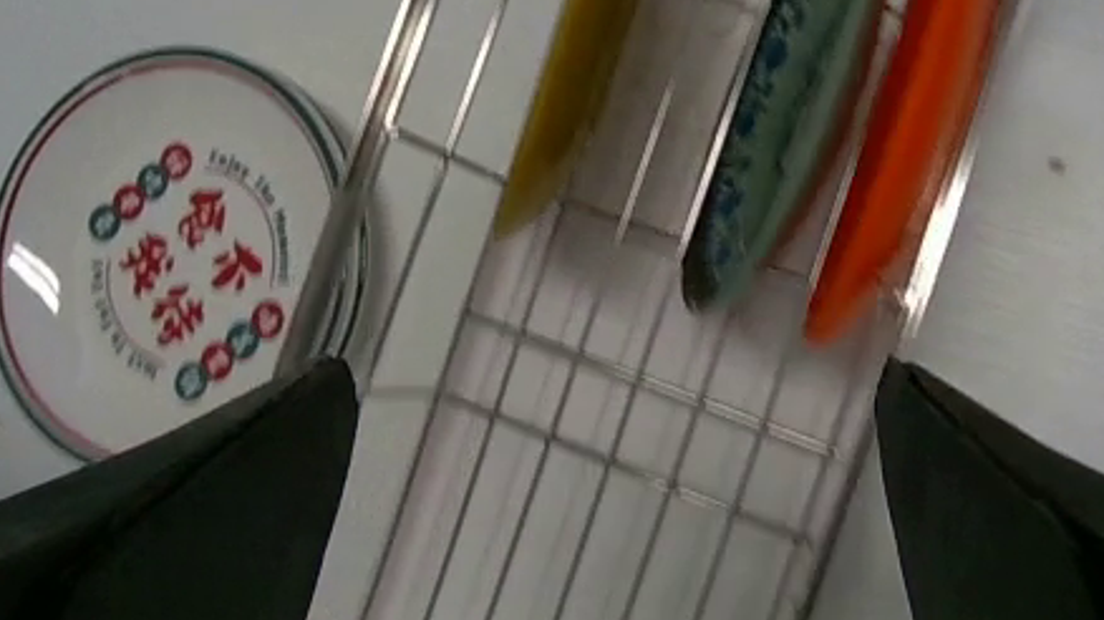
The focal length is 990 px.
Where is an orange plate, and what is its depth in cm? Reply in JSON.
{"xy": [933, 81], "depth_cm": 23.1}
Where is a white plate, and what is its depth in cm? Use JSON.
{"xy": [160, 212], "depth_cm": 47.3}
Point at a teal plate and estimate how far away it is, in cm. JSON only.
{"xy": [742, 230], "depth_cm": 34.6}
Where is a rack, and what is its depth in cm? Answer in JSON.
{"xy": [613, 495], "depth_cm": 40.9}
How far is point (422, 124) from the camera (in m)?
0.461
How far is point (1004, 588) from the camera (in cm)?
9.7
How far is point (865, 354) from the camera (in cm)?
39.1
